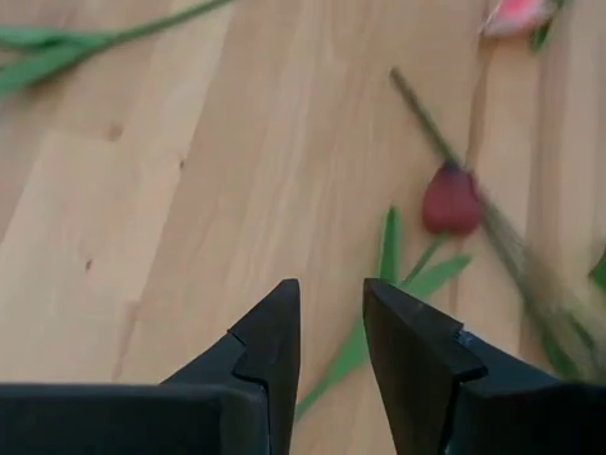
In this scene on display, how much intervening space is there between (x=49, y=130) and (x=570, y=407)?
1.035 ft

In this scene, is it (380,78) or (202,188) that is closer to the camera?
(202,188)

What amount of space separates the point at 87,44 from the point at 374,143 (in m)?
0.214

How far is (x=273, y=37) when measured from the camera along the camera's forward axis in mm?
306

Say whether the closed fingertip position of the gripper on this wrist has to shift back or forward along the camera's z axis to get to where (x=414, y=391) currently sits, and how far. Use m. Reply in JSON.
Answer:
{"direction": "back", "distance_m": 0.037}

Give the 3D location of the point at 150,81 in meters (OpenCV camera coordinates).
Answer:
(-0.108, -0.103, 0.287)

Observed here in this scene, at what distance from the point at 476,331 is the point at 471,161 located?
118 millimetres

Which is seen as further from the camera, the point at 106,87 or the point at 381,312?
the point at 106,87

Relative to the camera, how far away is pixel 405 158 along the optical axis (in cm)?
29.0

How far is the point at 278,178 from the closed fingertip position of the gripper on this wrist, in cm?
17.8

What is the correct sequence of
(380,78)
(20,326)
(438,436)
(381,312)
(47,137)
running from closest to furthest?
(438,436), (381,312), (20,326), (47,137), (380,78)

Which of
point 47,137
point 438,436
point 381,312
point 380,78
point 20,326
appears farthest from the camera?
point 380,78

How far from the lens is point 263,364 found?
0.062m

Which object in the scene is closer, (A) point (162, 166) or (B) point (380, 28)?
(A) point (162, 166)

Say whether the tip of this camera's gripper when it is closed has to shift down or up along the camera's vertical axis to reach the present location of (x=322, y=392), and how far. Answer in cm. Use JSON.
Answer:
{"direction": "down", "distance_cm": 8.0}

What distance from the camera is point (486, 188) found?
29.0 cm

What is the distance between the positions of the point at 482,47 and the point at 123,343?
33.4 centimetres

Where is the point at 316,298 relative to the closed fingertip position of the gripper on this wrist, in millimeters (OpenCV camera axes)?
(1, 25, 150)

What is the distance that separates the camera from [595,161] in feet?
0.997

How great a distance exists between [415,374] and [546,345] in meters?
0.238

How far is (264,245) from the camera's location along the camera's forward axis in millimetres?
265

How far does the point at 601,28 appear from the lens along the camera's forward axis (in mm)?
337

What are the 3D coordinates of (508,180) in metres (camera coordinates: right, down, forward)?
(0.145, -0.033, 0.293)

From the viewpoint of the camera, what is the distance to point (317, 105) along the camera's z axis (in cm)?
29.5

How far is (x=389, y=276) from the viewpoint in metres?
0.265

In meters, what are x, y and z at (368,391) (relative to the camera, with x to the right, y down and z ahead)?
(0.040, 0.100, 0.249)

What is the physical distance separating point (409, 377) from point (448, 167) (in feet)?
0.702
